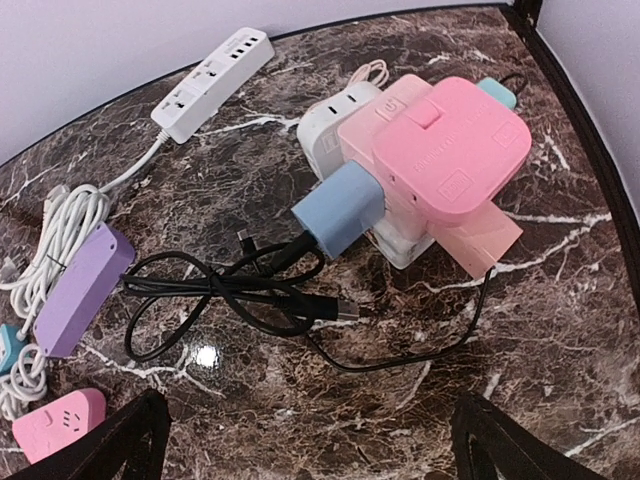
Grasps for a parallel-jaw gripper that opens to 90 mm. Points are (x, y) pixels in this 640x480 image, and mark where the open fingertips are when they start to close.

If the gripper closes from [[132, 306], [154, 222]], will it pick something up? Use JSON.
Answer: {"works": false, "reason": "slips"}

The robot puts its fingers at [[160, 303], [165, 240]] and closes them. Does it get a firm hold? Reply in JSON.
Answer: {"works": false, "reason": "off_balance"}

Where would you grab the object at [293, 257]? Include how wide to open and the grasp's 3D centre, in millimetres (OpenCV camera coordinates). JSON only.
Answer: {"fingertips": [[224, 251], [226, 322]], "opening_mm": 47, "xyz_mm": [-55, 29, 213]}

